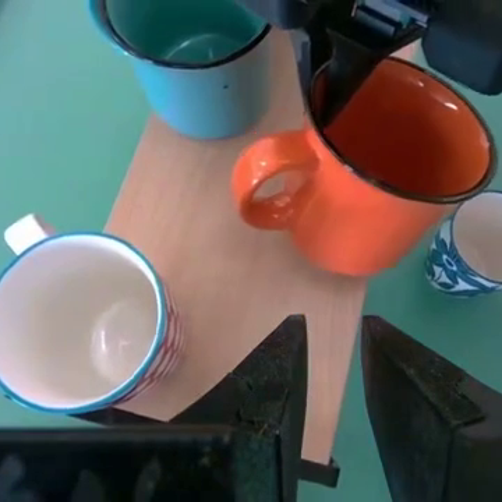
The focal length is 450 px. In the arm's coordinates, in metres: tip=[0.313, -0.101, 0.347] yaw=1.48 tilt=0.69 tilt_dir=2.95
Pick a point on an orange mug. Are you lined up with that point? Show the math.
Orange mug: pixel (393, 159)
Spot straight below the gripper: (277, 393)
Offset right in the picture ≈ 0.061 m
Offset up in the picture ≈ 0.128 m
Picture right, in the arm's axes = (cos(yaw), sin(yaw)) = (cos(1.48), sin(1.48)) = (0.091, 0.996)
Picture up, in the arm's axes = (-sin(yaw), cos(yaw)) = (-0.996, 0.091)
Move = offset right * picture right + offset up * picture up = 0.061 * (0.091, 0.996) + 0.128 * (-0.996, 0.091) = (-0.122, 0.072) m
Goal = tip + move = (0.313, -0.101) + (-0.122, 0.072) = (0.191, -0.029) m
Length of the move = sqrt((-0.122)^2 + 0.072^2) = 0.142 m
Lined up (within 0.02 m)? 0.142 >= 0.02, so no
